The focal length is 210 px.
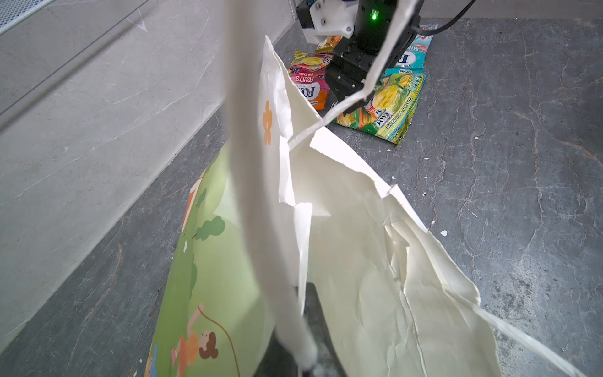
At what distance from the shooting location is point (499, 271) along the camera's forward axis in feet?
0.791

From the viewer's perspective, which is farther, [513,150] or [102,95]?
[102,95]

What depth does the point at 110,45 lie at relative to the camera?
387 millimetres

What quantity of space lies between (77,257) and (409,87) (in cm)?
73.0

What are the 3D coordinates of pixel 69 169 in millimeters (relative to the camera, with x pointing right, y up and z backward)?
(-439, 16, -396)

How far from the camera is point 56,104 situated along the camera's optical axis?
1.174ft

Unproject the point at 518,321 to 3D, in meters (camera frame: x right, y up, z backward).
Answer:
(0.224, -0.139, -0.218)

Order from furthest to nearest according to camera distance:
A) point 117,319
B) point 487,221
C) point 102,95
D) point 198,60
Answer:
point 198,60
point 102,95
point 117,319
point 487,221

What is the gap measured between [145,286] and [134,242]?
0.324 ft

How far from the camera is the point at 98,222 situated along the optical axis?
45.6 cm

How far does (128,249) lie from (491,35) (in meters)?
0.818

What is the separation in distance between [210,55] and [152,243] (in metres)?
0.432

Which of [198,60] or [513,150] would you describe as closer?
[513,150]

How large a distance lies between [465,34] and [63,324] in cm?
92.7

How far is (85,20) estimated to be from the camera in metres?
0.355

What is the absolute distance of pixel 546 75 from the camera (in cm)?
34.3

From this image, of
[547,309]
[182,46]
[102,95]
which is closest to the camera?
[547,309]

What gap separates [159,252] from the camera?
1.270ft

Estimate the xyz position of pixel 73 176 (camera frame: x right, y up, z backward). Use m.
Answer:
(-0.440, 0.003, -0.404)

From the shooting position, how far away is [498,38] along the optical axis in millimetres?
410

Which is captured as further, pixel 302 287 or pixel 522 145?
pixel 522 145

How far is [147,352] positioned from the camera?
0.307 meters

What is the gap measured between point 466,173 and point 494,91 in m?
0.165
